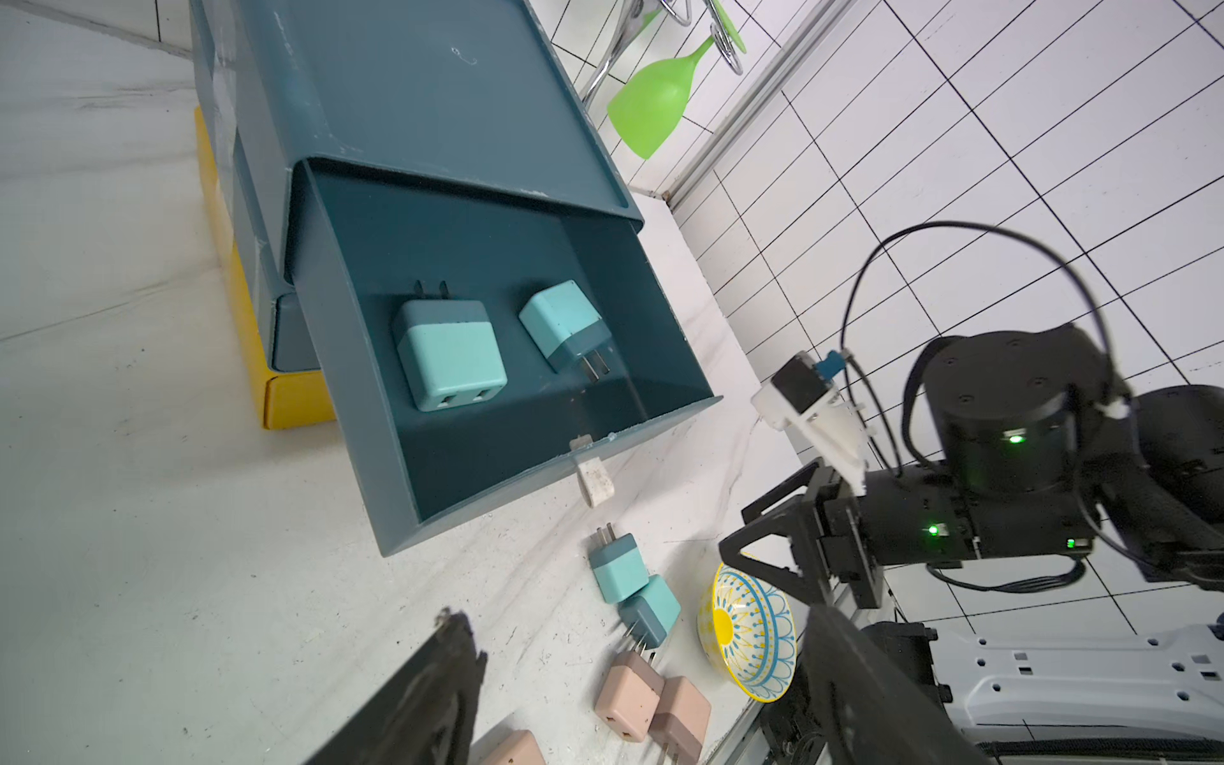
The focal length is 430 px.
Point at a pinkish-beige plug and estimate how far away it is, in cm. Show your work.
Position in the image: (626, 702)
Opposite edges: (601, 692), (653, 714)
Span in the image = √((653 − 601)² + (714 − 692)²) = 56 px
True span ≈ 4.6 cm
Depth = focal length × true span ÷ span in the image = 430 × 4.6 ÷ 56 = 35.3 cm
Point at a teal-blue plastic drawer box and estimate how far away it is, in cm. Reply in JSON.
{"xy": [414, 160], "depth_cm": 17.5}
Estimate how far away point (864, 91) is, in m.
0.667
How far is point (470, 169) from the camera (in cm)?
19.5
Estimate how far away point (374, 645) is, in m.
0.276
